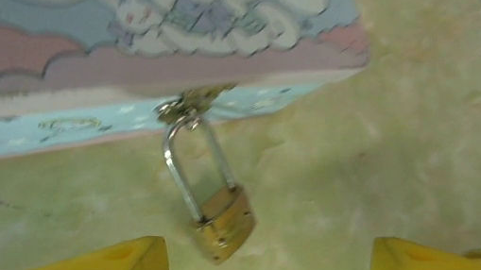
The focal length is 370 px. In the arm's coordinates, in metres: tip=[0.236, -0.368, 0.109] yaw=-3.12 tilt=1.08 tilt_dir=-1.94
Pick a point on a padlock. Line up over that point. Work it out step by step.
Padlock: pixel (221, 223)
Where the gripper would land: (149, 255)
Gap right in the image ≈ 0.023 m
Gap up in the image ≈ 0.014 m
Image right, in the arm's axes = (cos(yaw), sin(yaw)) = (cos(-3.12), sin(-3.12)) = (-1.000, -0.022)
Image up, in the arm's axes = (-sin(yaw), cos(yaw)) = (0.022, -1.000)
Move = gap right * image right + gap up * image up = 0.023 * (-1.000, -0.022) + 0.014 * (0.022, -1.000) = (-0.023, -0.015) m
New position = tip + move = (0.236, -0.368) + (-0.023, -0.015) = (0.213, -0.383) m
Length of the move = sqrt((-0.023)^2 + (-0.015)^2) = 0.027 m
Lined up already (within 0.02 m)? 0.027 >= 0.02, so no
